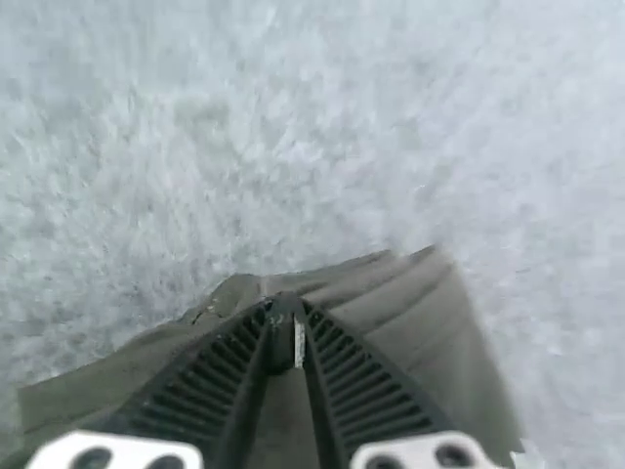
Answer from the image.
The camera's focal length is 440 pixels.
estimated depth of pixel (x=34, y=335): 13.9 cm
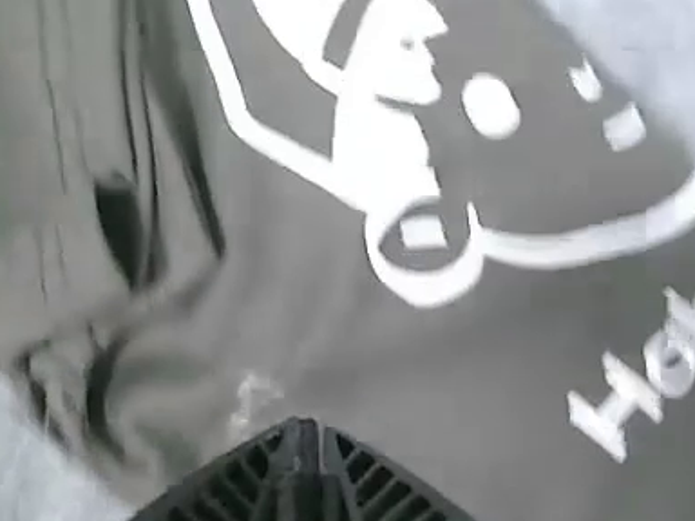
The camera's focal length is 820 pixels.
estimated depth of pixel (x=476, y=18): 19.4 cm
